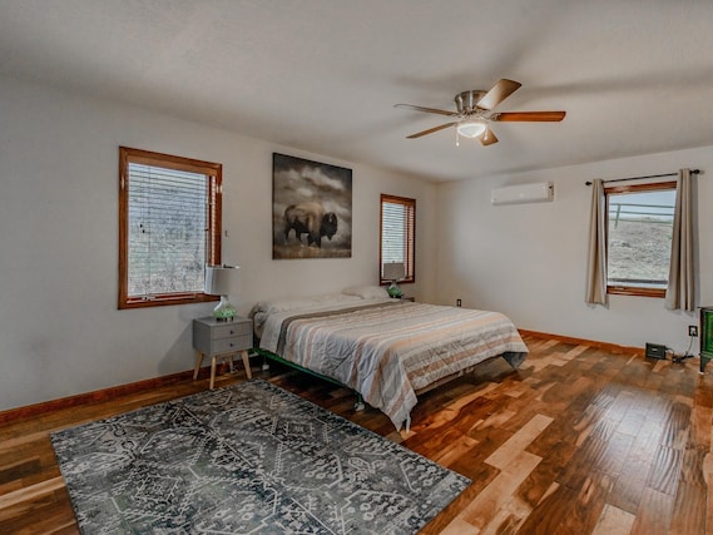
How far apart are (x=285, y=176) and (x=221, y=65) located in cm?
192

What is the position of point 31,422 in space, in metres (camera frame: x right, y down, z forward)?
(-2.41, 1.16, 2.83)

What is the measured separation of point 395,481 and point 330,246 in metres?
3.34

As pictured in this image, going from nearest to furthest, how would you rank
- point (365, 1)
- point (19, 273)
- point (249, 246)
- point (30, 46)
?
1. point (365, 1)
2. point (30, 46)
3. point (19, 273)
4. point (249, 246)

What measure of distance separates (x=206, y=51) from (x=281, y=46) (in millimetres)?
500

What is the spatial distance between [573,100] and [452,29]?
1.51m

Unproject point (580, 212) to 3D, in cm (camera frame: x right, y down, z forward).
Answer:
(311, -76, 495)

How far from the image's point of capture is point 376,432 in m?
2.60

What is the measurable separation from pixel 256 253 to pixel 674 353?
5113 millimetres

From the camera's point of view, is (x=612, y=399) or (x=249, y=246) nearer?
(x=612, y=399)

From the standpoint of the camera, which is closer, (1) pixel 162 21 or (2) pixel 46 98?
(1) pixel 162 21

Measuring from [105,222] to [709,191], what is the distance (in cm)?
627

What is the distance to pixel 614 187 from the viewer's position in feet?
15.3

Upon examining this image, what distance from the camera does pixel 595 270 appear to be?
4741 mm

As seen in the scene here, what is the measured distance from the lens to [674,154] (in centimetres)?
424

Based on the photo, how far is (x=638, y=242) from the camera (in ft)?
15.2

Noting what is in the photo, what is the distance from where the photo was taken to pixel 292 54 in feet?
7.80

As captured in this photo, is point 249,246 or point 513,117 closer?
point 513,117

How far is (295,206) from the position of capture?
4.55m

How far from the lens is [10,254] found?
2.85m

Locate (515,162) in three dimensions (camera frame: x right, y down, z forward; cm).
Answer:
(218, -144, 492)

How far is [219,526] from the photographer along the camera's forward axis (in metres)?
1.72

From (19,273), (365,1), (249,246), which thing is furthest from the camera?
(249,246)
